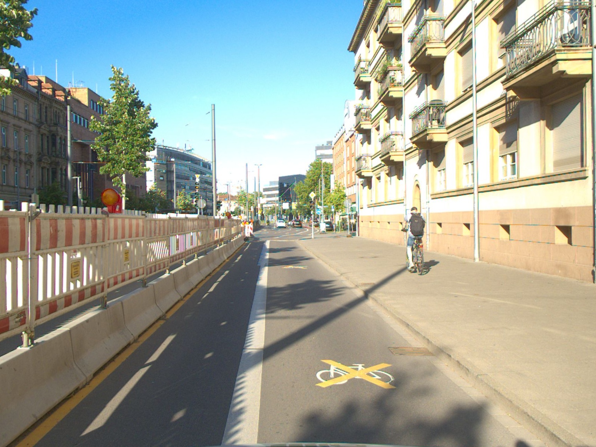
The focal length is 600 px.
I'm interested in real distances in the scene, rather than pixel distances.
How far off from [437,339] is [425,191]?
20290 mm

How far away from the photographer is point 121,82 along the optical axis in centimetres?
1935

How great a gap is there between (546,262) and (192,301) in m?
8.99

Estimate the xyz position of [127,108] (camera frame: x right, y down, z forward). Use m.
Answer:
(-5.39, -3.46, 18.90)

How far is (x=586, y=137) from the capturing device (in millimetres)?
13243

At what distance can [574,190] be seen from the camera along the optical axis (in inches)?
538

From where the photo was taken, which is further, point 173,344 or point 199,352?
point 173,344

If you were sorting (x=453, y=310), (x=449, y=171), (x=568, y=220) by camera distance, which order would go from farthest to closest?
(x=449, y=171) → (x=568, y=220) → (x=453, y=310)

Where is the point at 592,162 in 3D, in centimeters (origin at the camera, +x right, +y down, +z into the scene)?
(626, -124, 1291)

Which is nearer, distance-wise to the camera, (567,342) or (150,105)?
(567,342)

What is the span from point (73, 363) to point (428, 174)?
22614mm

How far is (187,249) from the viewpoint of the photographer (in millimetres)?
13615

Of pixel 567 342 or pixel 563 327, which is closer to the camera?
pixel 567 342

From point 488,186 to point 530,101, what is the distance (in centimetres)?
375

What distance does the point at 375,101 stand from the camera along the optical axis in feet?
134

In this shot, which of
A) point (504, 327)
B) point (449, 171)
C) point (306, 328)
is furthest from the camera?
point (449, 171)

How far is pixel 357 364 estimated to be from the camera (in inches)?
260

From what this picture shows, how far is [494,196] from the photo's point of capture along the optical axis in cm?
1870

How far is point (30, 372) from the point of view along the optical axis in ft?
15.0

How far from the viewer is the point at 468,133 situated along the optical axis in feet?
69.1

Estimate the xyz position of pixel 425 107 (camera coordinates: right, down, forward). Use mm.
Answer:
(5006, -4354, 23696)

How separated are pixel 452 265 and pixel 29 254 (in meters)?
15.2

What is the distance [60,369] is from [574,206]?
1200 cm
